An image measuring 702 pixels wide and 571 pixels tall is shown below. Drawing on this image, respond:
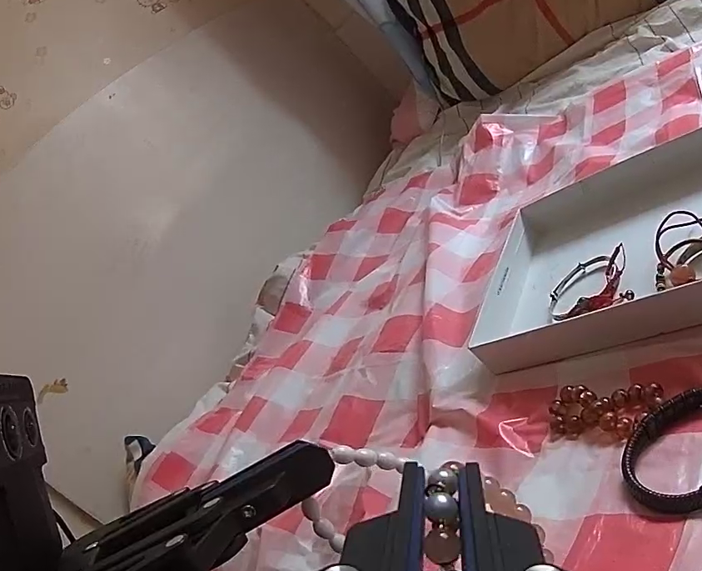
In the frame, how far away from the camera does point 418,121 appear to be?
113.7 centimetres

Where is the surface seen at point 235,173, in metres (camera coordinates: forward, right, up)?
(1.111, -0.262, 0.251)

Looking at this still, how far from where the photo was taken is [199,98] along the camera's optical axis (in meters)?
1.110

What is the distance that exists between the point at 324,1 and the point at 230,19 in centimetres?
29.1

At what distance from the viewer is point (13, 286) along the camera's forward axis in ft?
2.581

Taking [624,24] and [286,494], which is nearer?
[286,494]

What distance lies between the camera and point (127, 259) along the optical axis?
36.44 inches

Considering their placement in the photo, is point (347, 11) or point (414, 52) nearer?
point (414, 52)

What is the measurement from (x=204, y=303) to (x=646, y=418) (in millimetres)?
877

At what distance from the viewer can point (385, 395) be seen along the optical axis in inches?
19.44

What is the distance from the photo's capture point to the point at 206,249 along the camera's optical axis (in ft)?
3.361

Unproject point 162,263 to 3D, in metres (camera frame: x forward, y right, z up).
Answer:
(0.964, -0.372, 0.050)

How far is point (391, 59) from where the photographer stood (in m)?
1.380

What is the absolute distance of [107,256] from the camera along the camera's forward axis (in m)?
0.903

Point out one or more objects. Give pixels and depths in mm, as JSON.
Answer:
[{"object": "white board", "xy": [107, 197], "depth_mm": 934}]

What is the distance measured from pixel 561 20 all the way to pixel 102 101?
952 mm

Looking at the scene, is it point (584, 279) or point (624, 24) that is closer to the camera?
point (584, 279)

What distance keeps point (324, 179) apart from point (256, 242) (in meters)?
0.257
